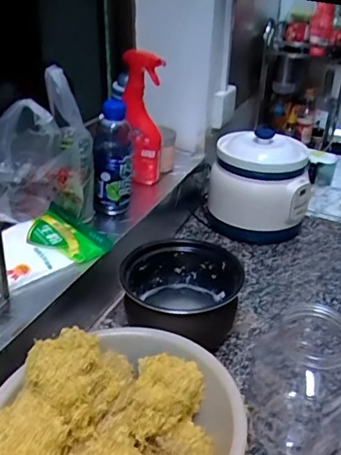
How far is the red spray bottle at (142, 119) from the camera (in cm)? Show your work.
Opposite edges: (143, 50), (143, 185)
Real size ≈ 27.4 cm
Size in pixels = 185 - 50 = 135 px
Focal length ≈ 460 px
Distance from the camera = focal length × real size / size in pixels = 460 × 27.4 / 135 = 93.4 cm
